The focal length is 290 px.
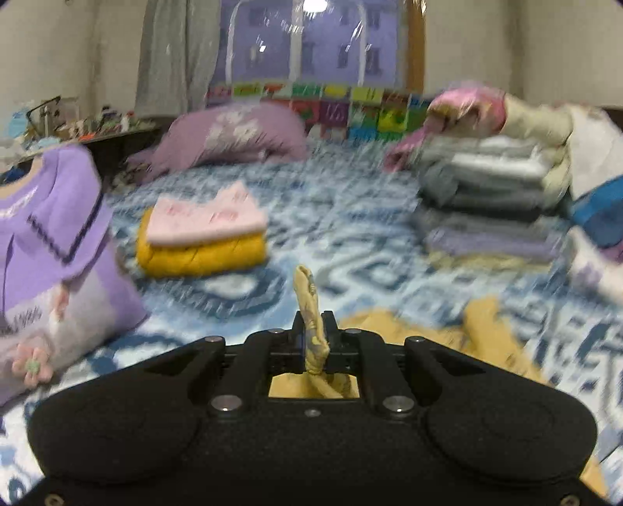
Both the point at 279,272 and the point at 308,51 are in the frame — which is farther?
the point at 308,51

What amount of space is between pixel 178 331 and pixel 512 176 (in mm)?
502

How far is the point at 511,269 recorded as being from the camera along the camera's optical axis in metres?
0.401

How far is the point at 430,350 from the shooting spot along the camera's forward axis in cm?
8.3

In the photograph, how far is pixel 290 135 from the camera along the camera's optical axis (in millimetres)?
1119

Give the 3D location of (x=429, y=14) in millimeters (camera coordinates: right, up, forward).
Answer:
(701, 1431, 1207)

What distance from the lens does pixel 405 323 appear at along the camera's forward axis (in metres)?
0.290

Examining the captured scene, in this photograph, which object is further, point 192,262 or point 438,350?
point 192,262

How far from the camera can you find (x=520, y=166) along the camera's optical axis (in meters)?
0.362

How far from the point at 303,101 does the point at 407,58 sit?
2.313 ft

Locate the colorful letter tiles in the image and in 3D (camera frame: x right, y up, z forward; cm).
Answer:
(343, 113), at (16.8, 77.1, 149.3)

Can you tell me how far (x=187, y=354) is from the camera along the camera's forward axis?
0.079m

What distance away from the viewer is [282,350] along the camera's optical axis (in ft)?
0.316

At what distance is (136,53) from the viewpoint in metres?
1.231

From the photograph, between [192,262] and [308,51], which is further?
[308,51]

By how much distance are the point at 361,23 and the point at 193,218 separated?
1.644m

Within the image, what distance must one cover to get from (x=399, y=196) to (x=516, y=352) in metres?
0.609

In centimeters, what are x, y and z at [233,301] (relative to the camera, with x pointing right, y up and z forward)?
(-9.0, -5.7, 31.5)
